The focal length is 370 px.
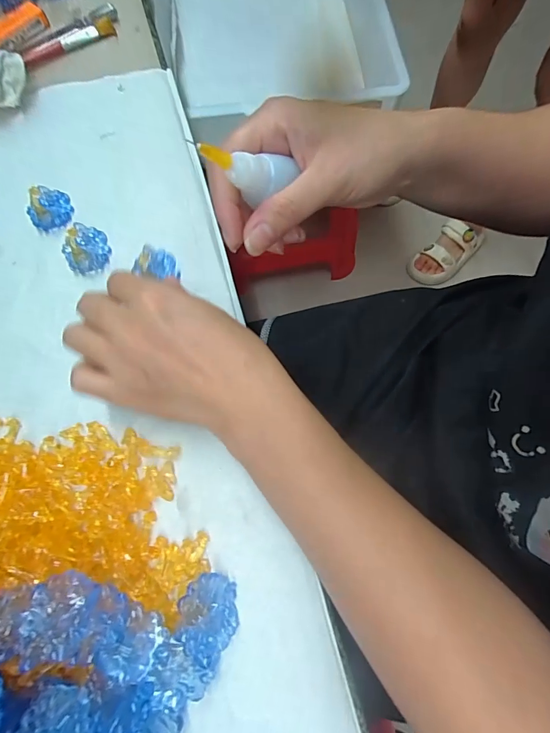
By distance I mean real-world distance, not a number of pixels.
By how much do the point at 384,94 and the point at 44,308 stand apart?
19.36 inches

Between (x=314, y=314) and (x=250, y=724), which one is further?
(x=314, y=314)

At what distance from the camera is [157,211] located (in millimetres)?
279

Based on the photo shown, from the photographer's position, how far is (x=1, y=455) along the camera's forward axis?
0.730 ft

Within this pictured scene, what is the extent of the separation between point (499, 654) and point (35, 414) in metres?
0.270

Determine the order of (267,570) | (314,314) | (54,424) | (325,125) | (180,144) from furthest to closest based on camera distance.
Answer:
(314,314) → (180,144) → (54,424) → (267,570) → (325,125)

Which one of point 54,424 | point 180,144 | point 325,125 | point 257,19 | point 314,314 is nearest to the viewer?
point 325,125

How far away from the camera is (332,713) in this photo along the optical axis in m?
0.187

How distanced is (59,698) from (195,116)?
0.562 meters

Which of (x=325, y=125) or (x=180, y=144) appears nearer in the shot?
(x=325, y=125)

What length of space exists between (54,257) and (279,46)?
790 millimetres

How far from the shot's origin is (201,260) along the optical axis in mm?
260

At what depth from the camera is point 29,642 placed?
0.555 feet

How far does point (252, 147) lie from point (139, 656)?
0.826 ft

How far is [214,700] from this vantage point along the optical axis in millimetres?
186

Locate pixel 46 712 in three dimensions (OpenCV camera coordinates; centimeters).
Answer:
(-9.9, 15.0, 16.2)

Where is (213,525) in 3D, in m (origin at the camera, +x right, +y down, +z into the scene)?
(-0.035, 0.090, 0.212)

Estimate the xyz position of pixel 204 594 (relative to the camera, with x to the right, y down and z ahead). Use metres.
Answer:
(-0.037, 0.119, 0.196)

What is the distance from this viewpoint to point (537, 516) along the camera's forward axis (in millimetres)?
186

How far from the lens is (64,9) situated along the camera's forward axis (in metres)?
0.349

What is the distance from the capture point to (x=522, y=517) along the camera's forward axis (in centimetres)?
19.9

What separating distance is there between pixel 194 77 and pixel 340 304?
0.542m
